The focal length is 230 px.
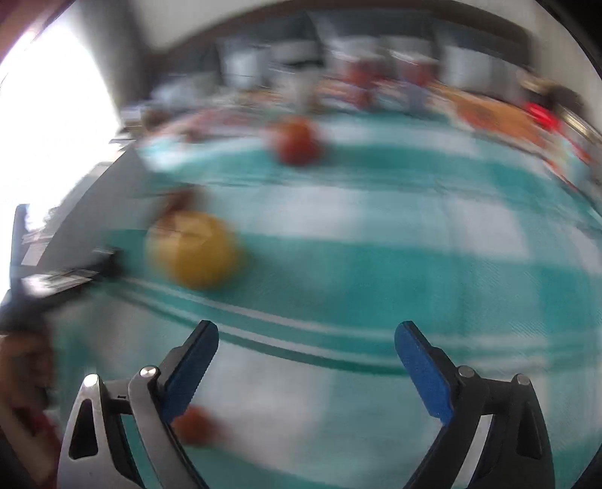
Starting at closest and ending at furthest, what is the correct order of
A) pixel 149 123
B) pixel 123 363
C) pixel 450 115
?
pixel 123 363 → pixel 450 115 → pixel 149 123

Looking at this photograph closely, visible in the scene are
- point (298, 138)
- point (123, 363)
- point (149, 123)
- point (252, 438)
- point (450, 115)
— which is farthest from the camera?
point (149, 123)

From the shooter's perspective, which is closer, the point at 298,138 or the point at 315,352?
the point at 315,352

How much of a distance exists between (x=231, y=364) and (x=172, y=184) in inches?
12.30

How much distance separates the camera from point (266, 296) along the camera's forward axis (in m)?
0.170

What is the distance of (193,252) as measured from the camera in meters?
0.156

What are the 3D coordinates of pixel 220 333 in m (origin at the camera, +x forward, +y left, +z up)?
(0.158, 0.063, -0.056)

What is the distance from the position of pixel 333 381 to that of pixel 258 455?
69 millimetres

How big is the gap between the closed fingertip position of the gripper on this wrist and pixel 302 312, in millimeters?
28

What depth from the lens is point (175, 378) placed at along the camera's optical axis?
0.215 ft

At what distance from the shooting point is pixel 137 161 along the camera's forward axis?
34.0cm

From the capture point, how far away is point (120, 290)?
0.207 m

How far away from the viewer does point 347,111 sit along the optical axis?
0.350 m

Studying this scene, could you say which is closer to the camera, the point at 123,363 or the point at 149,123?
the point at 123,363

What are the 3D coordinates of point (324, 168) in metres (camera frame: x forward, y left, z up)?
(0.254, -0.022, 0.105)

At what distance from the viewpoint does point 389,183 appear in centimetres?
22.0

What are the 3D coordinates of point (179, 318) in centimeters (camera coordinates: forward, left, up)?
(17.1, 10.6, -5.0)

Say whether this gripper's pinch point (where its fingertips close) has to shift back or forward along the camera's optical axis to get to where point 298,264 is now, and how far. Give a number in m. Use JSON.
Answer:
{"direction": "forward", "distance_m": 0.052}

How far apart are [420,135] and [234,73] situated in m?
1.185

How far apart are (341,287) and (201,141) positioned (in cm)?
44.1

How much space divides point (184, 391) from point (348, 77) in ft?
1.412

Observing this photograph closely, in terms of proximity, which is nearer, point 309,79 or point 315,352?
point 315,352

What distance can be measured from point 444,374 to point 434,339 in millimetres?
70

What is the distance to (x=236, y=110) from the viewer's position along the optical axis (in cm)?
39.1

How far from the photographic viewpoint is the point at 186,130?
38.9 cm

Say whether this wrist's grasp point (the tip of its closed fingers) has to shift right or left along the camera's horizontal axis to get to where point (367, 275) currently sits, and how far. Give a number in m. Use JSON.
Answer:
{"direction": "right", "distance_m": 0.045}

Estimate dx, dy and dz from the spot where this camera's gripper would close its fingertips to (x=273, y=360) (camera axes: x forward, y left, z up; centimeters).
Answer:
(1.1, 2.1, -3.0)
